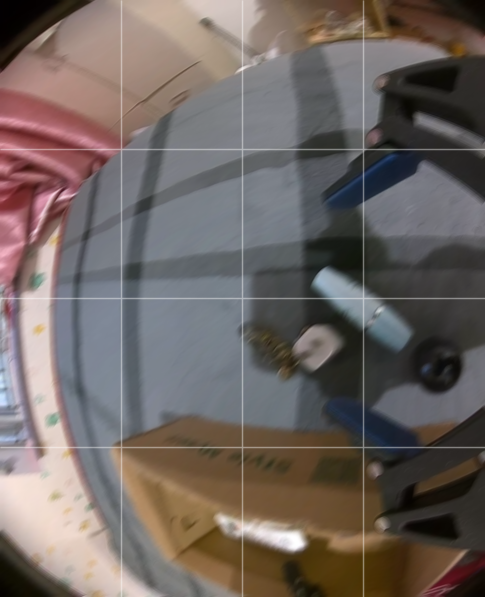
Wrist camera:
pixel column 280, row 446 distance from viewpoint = 0.166 meters
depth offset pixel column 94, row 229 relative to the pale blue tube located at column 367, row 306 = 0.283 meters
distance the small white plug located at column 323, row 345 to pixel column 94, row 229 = 0.564 meters
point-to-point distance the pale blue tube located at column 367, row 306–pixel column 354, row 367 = 0.053 meters
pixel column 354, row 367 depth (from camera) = 0.171 meters
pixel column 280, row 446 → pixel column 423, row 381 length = 0.125 meters
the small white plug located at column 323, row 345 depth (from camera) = 0.164 meters
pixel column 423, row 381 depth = 0.119 meters
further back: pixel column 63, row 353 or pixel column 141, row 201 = Pixel column 63, row 353
